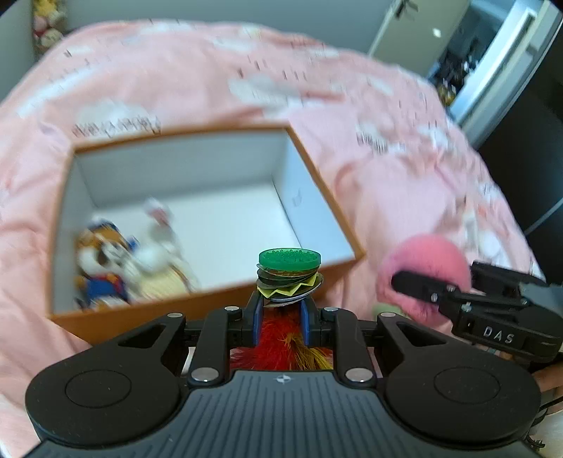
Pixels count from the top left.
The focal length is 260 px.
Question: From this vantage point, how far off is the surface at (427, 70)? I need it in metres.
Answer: About 1.850 metres.

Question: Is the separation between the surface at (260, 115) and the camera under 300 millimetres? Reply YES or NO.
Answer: NO

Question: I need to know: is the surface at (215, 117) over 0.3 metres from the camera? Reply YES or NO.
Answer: YES

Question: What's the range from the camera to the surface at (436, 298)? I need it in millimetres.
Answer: Close to 174 millimetres.

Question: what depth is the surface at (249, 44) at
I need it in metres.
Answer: It's about 0.683 metres away.

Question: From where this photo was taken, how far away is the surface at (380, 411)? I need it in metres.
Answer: 0.047 metres.

